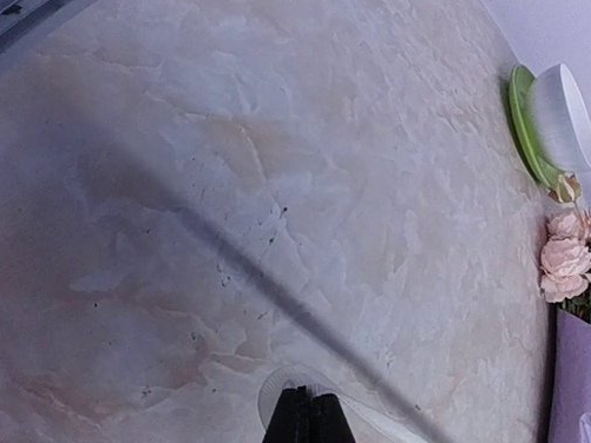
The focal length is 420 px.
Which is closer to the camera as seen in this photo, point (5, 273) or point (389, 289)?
point (5, 273)

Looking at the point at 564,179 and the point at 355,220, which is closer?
the point at 355,220

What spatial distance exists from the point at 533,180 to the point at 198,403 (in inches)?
15.82

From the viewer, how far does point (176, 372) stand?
0.459 feet

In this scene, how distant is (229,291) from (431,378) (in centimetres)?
14.4

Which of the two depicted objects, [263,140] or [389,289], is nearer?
[263,140]

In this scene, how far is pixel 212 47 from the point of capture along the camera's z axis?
17.3cm

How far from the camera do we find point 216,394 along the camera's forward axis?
5.81 inches

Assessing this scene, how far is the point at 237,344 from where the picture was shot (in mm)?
157

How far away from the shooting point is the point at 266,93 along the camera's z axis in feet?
0.615

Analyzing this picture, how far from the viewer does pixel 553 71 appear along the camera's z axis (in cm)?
34.2

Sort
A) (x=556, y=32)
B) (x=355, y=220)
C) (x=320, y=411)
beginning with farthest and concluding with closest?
(x=556, y=32) → (x=355, y=220) → (x=320, y=411)

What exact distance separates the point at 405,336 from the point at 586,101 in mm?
488

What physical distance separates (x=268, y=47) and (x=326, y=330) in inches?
5.44

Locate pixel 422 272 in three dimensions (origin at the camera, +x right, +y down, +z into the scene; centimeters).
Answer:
(7.5, 3.1, 23.8)

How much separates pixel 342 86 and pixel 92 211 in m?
0.150

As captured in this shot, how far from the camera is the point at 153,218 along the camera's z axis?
0.476ft

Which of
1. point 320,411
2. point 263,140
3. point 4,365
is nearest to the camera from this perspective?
point 320,411

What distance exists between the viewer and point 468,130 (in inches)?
12.33

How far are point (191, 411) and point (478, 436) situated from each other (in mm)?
223

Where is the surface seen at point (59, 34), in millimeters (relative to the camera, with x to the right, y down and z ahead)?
(-90, -70, 130)

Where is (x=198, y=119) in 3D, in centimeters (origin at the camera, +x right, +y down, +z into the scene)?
(-3.9, -4.1, 16.3)

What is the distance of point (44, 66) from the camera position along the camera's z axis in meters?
0.125
